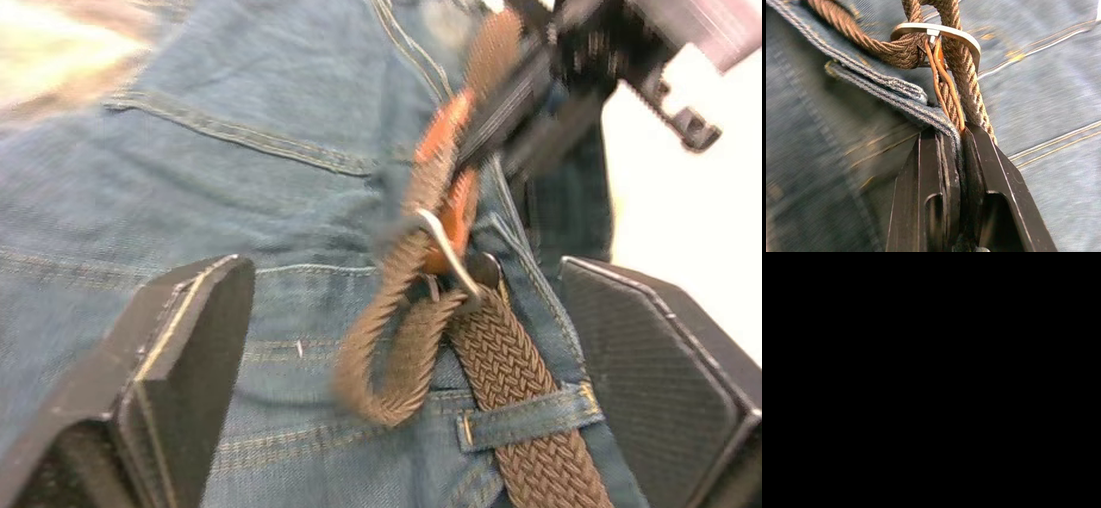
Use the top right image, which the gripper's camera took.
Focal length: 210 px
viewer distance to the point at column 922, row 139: 7 centimetres
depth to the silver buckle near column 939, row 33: 9 centimetres
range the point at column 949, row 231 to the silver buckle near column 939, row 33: 7 centimetres
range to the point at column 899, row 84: 8 centimetres
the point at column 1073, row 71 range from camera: 16 centimetres
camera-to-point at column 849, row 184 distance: 11 centimetres
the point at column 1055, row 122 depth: 14 centimetres
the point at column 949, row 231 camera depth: 6 centimetres
